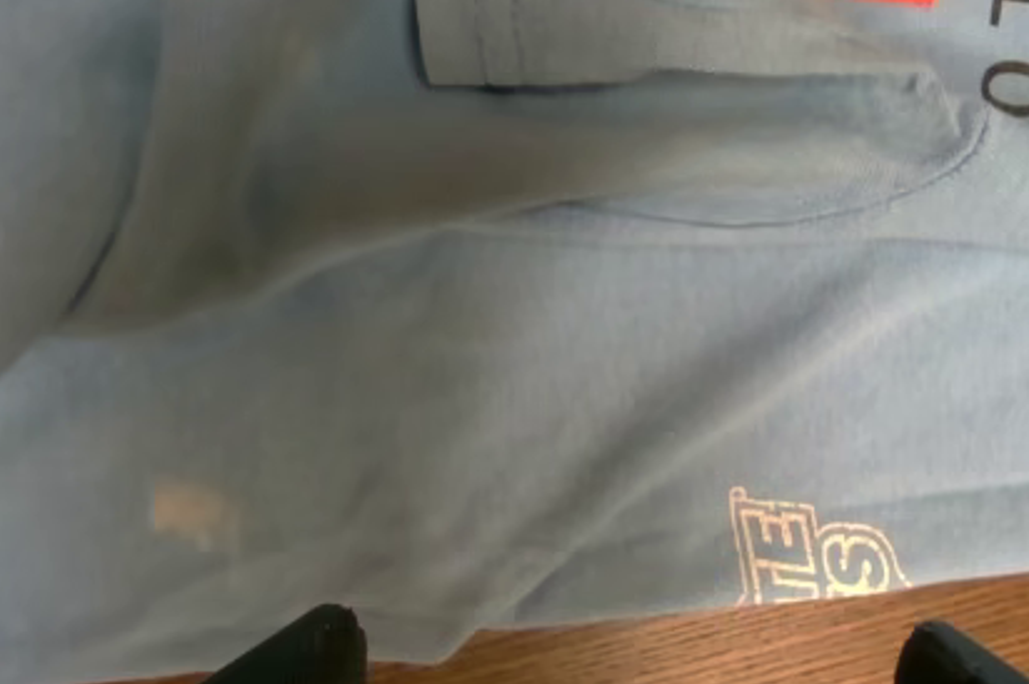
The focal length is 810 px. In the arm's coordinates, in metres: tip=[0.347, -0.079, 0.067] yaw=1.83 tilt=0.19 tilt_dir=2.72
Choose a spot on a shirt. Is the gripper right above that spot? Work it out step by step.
Shirt: pixel (583, 363)
Where the gripper would land: (590, 415)
Gap right in the picture ~ -0.001 m
Gap up in the picture ~ 0.012 m
Picture right, in the arm's axes = (cos(yaw), sin(yaw)) = (cos(1.83), sin(1.83)) = (-0.256, 0.967)
Picture up, in the arm's axes = (-sin(yaw), cos(yaw)) = (-0.967, -0.256)
Move = gap right * picture right + gap up * picture up = -0.001 * (-0.256, 0.967) + 0.012 * (-0.967, -0.256) = (-0.011, -0.004) m
Goal = tip + move = (0.347, -0.079) + (-0.011, -0.004) = (0.336, -0.083) m
Distance to move = sqrt((-0.011)**2 + (-0.004)**2) = 0.012 m
Lined up (within 0.02 m)? 0.012 < 0.02, so yes
